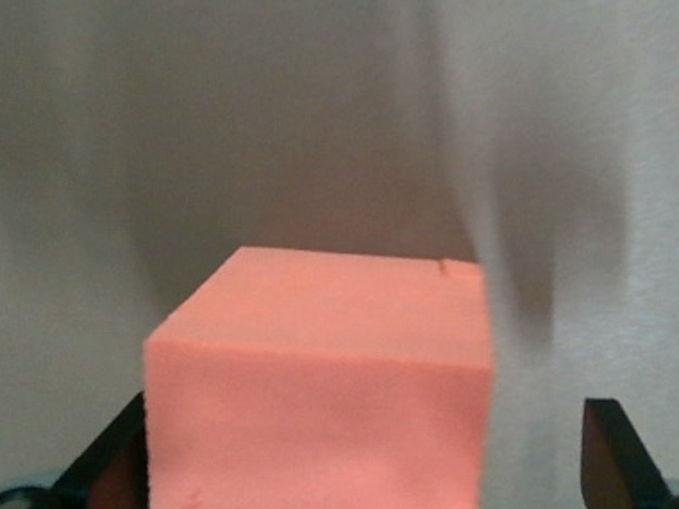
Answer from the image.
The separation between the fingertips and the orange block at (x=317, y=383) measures 5.8 cm.
